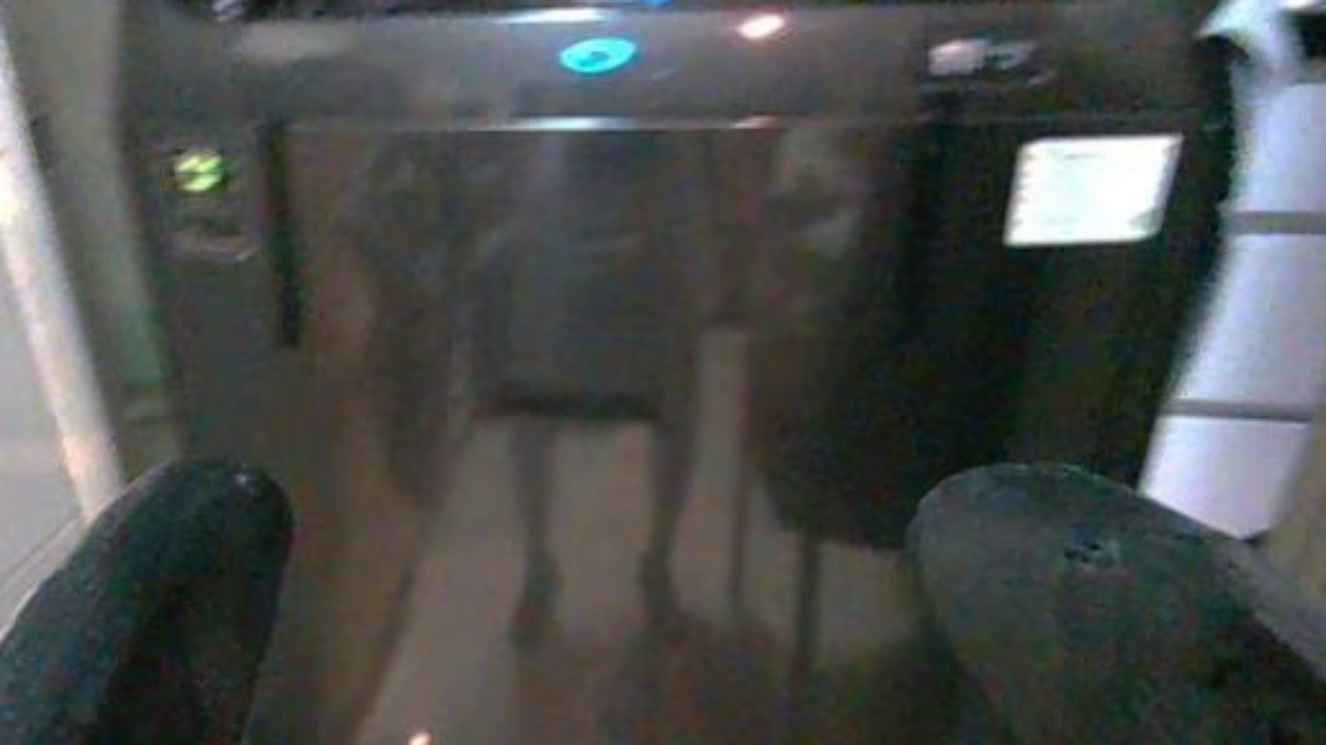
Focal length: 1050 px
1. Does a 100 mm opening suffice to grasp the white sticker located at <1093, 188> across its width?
Yes
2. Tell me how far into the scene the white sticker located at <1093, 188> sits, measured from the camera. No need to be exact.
Approximately 447 mm.
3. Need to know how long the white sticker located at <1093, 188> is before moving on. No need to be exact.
Somewhere around 66 mm.
